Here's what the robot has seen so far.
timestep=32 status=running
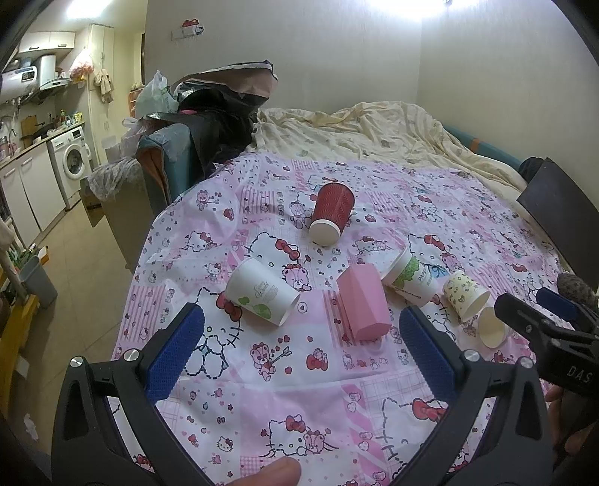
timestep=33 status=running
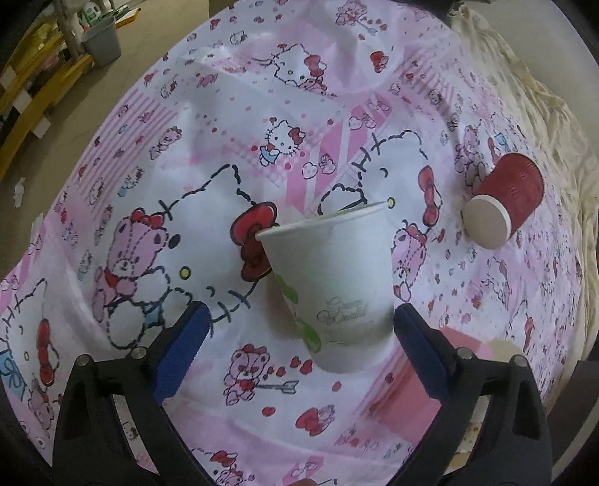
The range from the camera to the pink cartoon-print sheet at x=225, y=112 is 13.6 centimetres.
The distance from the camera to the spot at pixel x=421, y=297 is 17.6 centimetres.
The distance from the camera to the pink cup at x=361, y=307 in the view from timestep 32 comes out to 28.0 centimetres.
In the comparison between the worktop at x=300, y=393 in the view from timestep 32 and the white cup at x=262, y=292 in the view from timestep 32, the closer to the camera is the worktop.
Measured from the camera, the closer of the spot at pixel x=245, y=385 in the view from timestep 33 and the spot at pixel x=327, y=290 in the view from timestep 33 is the spot at pixel x=327, y=290 in the view from timestep 33.
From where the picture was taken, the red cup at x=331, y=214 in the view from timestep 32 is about 43.4 centimetres away.
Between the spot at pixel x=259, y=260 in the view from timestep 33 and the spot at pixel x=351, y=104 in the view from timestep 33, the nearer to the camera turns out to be the spot at pixel x=259, y=260 in the view from timestep 33.
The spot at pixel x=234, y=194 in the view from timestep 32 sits 52.9 centimetres from the camera.
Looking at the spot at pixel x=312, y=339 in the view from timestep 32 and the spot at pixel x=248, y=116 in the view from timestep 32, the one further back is the spot at pixel x=248, y=116 in the view from timestep 32.
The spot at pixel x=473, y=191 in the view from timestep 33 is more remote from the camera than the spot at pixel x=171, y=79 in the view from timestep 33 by 8.2 centimetres.
